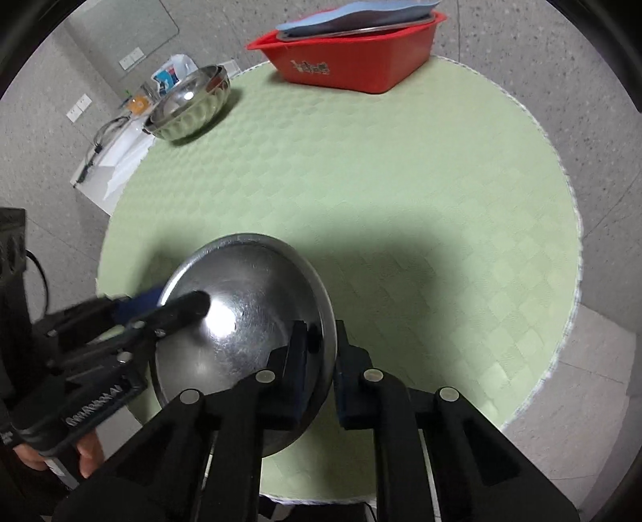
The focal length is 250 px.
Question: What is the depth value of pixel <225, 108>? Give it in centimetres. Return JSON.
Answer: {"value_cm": 29.7}

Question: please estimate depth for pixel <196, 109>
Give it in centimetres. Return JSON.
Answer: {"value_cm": 23.8}

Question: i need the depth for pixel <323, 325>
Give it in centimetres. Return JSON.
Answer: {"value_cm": 10.0}

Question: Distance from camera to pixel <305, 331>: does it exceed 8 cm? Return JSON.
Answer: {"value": true}

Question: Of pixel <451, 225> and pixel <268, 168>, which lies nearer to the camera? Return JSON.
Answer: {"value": "pixel <451, 225>"}

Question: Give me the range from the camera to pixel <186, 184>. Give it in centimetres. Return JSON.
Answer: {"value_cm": 24.1}

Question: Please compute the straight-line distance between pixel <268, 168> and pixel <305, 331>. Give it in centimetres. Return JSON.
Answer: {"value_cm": 16.5}

